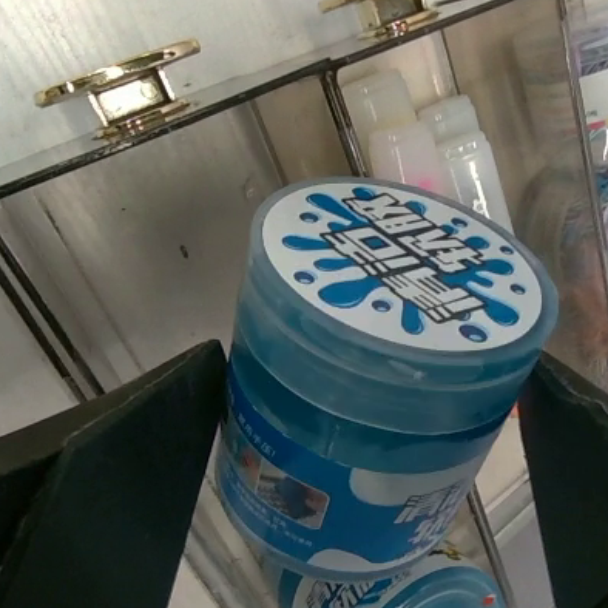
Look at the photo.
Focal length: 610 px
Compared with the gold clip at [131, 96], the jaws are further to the right in the image.
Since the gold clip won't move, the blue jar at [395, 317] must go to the left in the image to meet it.
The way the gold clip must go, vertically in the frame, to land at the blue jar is down.
